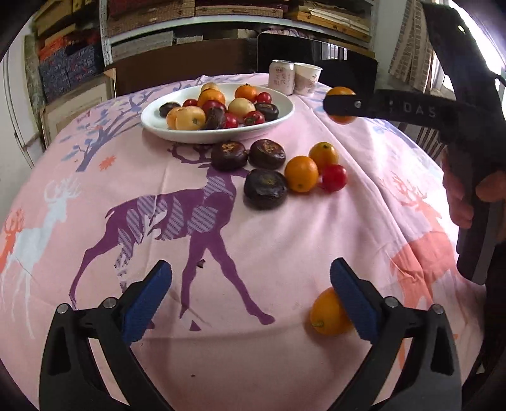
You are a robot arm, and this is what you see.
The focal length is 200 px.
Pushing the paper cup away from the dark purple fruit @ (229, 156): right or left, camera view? right
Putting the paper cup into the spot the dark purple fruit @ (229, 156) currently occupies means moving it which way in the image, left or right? left
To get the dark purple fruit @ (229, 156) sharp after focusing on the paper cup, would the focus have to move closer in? yes
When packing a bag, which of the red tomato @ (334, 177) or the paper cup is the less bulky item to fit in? the red tomato
